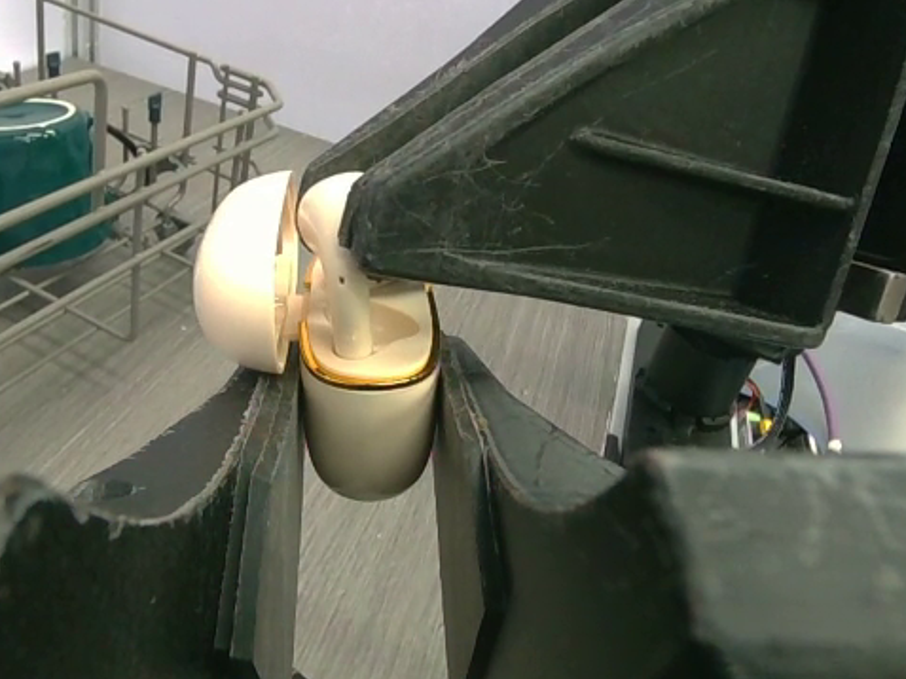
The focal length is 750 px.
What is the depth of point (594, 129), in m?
0.106
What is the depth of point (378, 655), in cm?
33.6
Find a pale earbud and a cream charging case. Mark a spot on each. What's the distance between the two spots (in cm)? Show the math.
Pale earbud: at (319, 215), depth ≈ 10.9 cm
Cream charging case: at (366, 406), depth ≈ 11.1 cm
Difference in the image plane ≈ 2.9 cm
Depth difference = 11.1 - 10.9 = 0.2 cm
Straight-line distance = √(difference in the image plane² + depth difference²) = √(2.9² + 0.2²) = 2.9 cm
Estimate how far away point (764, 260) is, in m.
0.124
